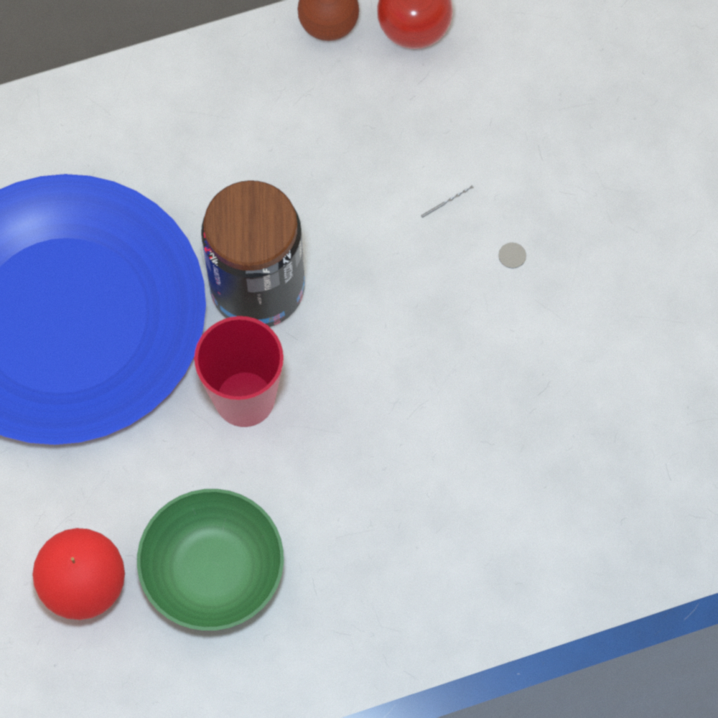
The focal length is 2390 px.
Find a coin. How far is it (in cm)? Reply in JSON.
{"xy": [512, 255], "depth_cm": 213.2}
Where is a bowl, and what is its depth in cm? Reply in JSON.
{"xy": [210, 559], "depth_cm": 203.1}
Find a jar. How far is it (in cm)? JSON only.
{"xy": [253, 252], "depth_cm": 198.1}
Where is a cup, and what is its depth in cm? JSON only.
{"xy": [240, 368], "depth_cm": 208.4}
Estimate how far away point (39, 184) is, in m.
2.137
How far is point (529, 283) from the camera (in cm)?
212.4
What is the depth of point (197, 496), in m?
2.027
